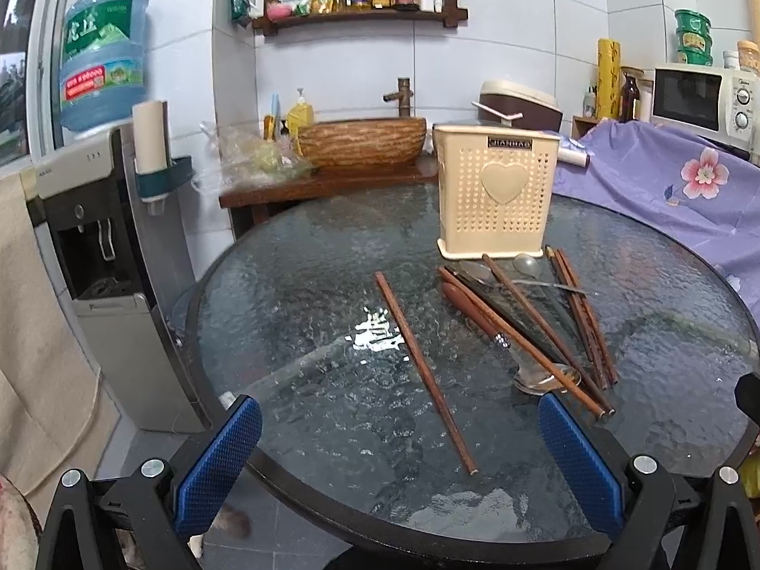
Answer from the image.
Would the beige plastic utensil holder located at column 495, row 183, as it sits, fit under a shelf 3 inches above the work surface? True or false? False
